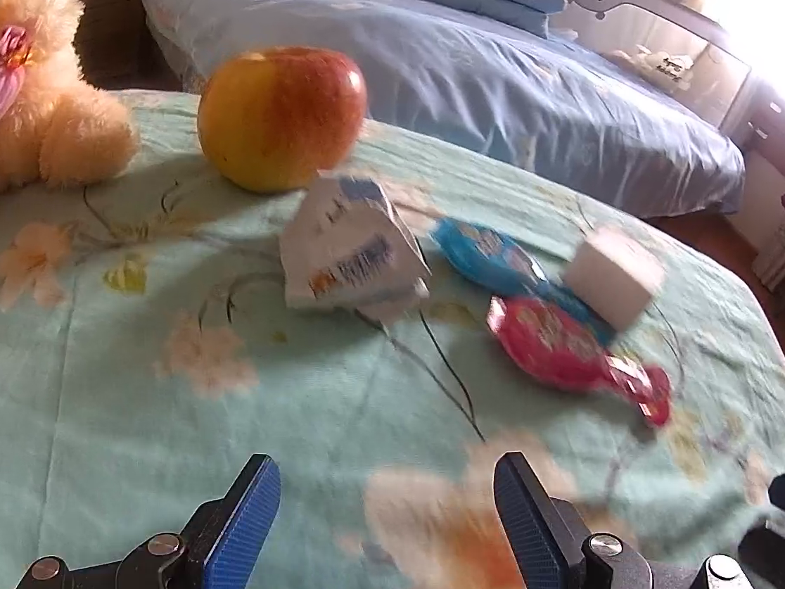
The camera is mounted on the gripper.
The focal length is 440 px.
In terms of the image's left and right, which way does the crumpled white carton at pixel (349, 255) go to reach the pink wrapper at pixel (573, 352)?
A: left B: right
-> B
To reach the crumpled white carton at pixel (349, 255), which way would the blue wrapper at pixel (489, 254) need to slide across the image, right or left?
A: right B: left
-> B
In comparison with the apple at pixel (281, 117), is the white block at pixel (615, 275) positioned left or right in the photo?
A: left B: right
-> B
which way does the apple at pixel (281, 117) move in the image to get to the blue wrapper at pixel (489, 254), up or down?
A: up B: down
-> B
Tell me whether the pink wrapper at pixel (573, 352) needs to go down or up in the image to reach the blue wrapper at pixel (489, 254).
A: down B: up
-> B
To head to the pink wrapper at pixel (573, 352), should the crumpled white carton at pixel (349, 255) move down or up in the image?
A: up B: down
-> B
